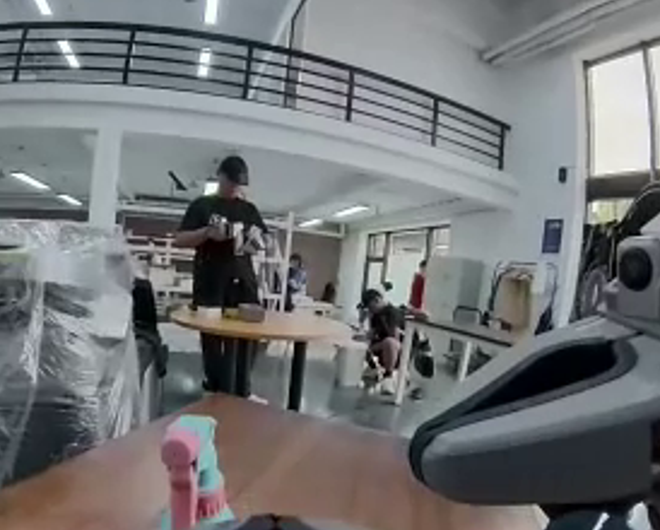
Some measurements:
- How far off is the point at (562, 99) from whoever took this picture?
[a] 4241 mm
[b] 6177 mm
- [a]
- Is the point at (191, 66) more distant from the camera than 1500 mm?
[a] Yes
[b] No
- [a]
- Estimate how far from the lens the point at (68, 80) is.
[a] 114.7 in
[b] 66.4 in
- [a]
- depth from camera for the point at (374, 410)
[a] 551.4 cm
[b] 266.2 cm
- [b]
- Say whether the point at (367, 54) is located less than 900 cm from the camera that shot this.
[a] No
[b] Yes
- [b]
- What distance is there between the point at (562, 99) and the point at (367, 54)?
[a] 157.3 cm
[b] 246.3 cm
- [b]
